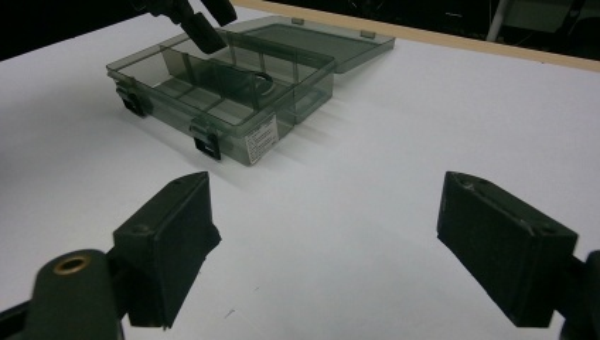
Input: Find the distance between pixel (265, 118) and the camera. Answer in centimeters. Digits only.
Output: 23.4
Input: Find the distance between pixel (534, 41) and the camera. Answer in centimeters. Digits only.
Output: 148.1
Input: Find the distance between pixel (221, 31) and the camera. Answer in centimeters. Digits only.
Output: 36.5
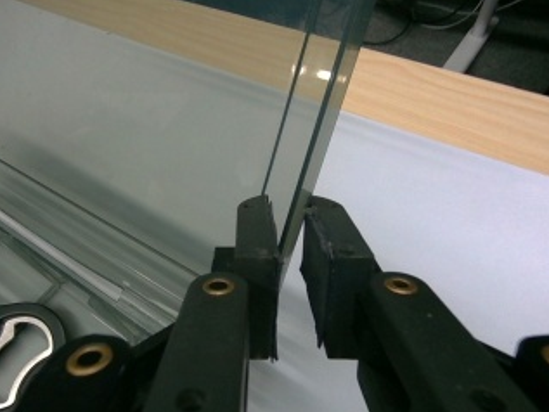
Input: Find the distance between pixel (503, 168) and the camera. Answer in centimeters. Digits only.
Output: 19.4
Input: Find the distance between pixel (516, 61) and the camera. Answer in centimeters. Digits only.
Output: 127.2
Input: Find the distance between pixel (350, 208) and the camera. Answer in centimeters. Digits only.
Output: 18.5
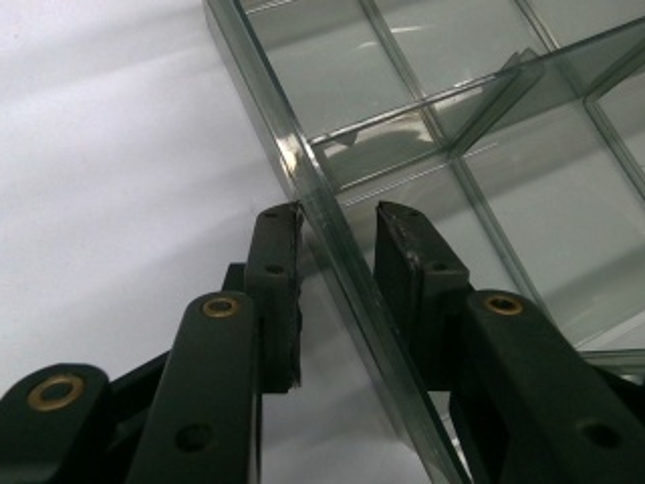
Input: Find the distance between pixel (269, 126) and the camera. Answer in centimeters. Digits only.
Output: 11.8
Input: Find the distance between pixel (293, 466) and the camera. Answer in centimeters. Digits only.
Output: 10.0
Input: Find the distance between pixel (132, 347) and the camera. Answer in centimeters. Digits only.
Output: 10.1
